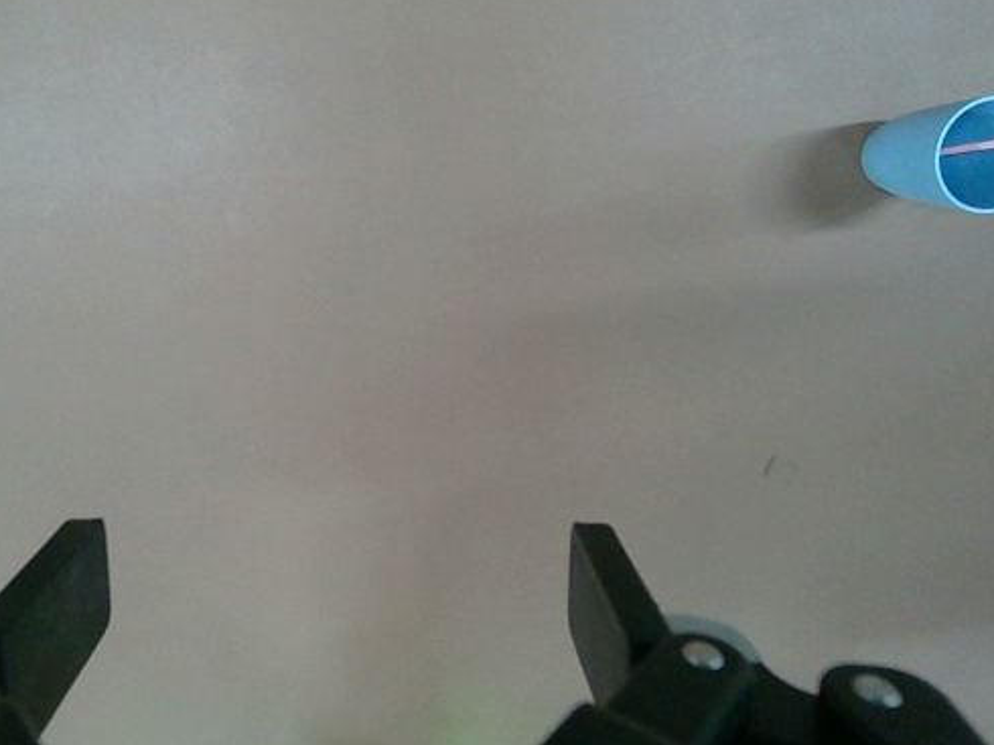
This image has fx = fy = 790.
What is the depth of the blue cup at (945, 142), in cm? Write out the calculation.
Real size ≈ 6.7 cm
Opposite edges: (945, 106), (945, 206)
Size in the image = 206 − 106 = 100 px
Depth = focal length × real size ÷ size in the image = 790 × 6.7 ÷ 100 = 52.9 cm
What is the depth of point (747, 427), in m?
0.657
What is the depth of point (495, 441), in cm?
65.8
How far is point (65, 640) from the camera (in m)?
0.132
